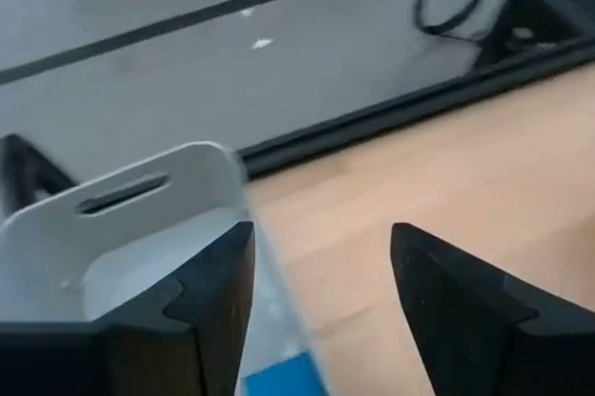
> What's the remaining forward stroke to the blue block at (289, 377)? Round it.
8 cm.
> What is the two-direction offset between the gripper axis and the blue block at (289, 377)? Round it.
Left 1 cm, down 13 cm.
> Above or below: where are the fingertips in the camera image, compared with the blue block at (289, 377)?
Above.
